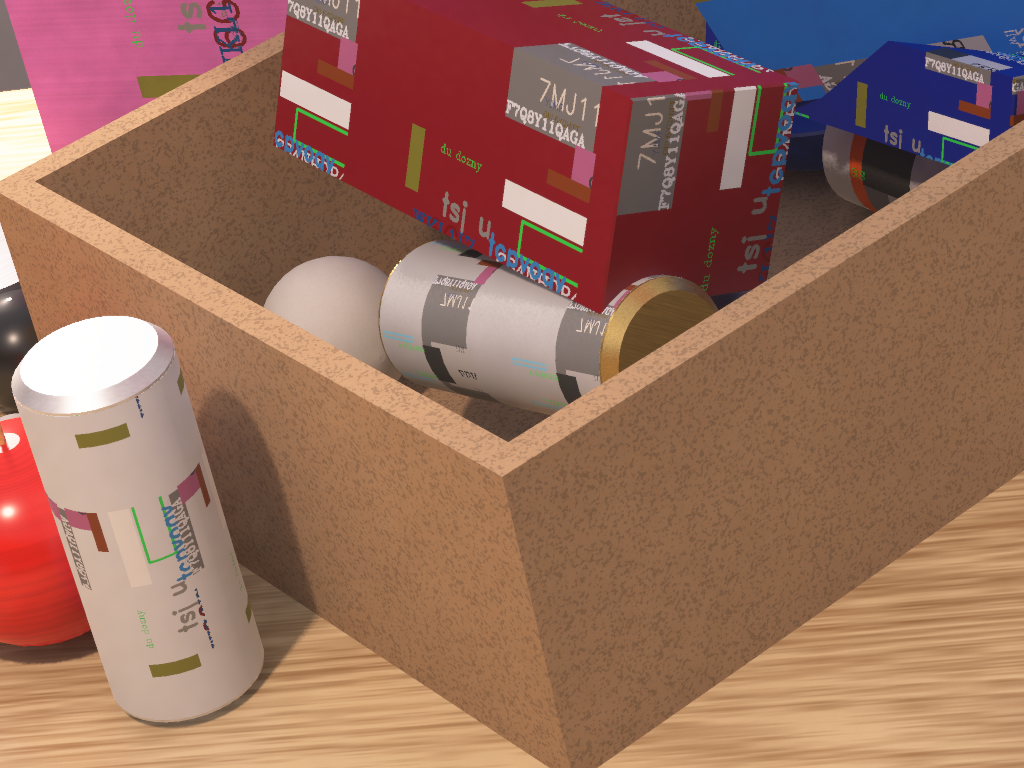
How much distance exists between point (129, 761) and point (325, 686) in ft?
0.228

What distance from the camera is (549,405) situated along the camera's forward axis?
1.054 metres

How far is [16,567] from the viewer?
3.494 ft

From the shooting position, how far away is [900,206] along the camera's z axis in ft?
3.330

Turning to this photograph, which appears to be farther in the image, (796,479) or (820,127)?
(820,127)

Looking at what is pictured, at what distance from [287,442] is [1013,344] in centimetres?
24.5

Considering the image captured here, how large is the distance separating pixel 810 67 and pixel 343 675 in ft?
0.906

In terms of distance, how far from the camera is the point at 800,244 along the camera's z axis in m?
1.232

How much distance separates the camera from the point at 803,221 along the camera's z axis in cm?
124.6

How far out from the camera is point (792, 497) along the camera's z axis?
1.016 m

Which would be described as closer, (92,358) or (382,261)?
(92,358)

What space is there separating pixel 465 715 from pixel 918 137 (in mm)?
261

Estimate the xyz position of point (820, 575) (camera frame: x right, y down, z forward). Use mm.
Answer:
(101, 63, 1038)

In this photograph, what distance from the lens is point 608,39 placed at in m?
1.063

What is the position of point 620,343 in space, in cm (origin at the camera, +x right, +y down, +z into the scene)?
(3.5, -1.3, 101.5)

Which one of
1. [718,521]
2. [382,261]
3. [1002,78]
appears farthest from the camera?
[382,261]

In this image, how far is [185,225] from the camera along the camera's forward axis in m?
1.191
